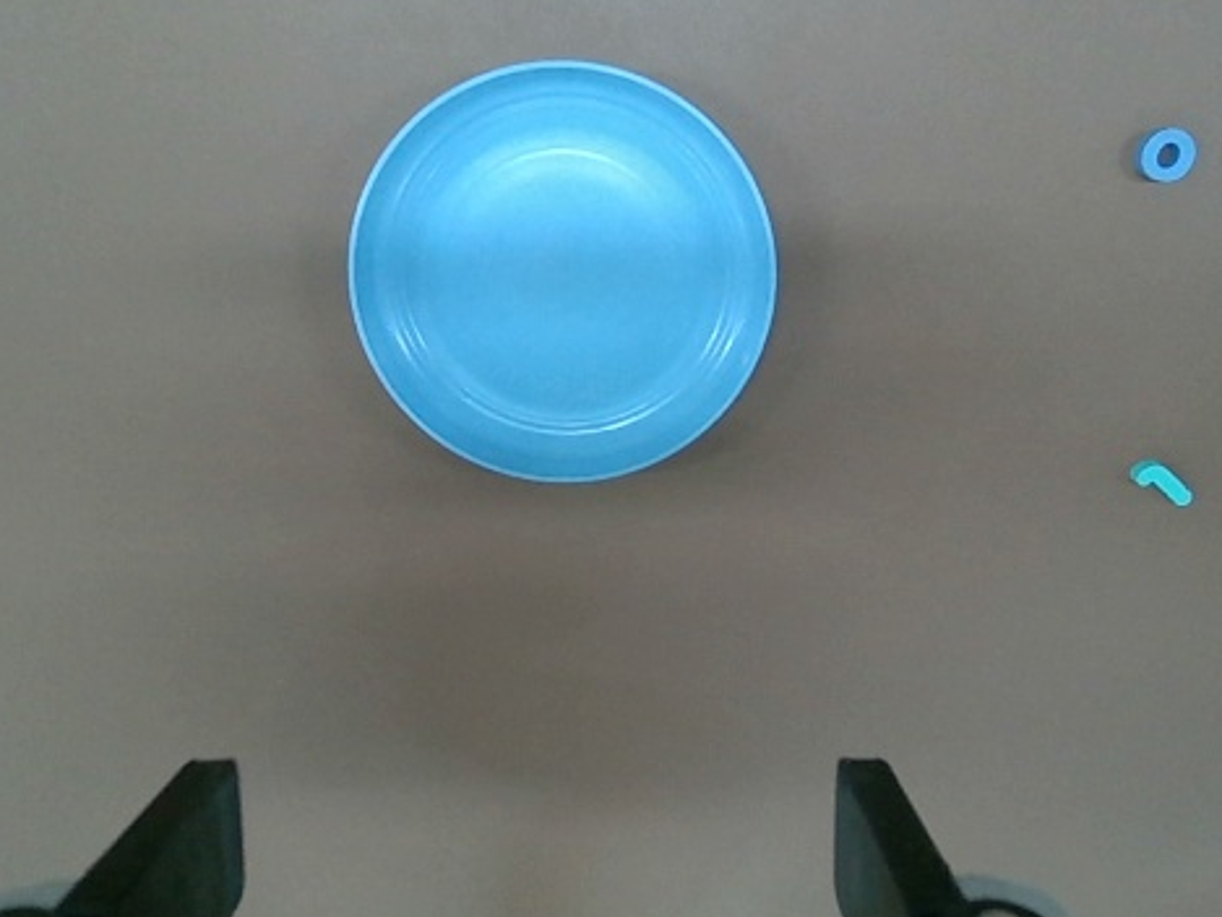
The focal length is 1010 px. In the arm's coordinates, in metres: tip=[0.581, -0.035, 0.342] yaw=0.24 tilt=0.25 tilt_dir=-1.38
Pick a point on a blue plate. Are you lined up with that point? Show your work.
Blue plate: pixel (561, 272)
Going straight down, the gripper lands at: (591, 292)
Error right in the picture ~ -0.014 m
Error up in the picture ~ 0.010 m
Picture right, in the arm's axes = (cos(yaw), sin(yaw)) = (cos(0.24), sin(0.24)) = (0.971, 0.238)
Picture up, in the arm's axes = (-sin(yaw), cos(yaw)) = (-0.238, 0.971)
Move = error right * picture right + error up * picture up = -0.014 * (0.971, 0.238) + 0.010 * (-0.238, 0.971) = (-0.016, 0.006) m
New position = tip + move = (0.581, -0.035) + (-0.016, 0.006) = (0.565, -0.029) m
Distance to move = sqrt((-0.016)**2 + 0.006**2) = 0.017 m
Lined up (within 0.02 m)? 0.017 < 0.02, so yes
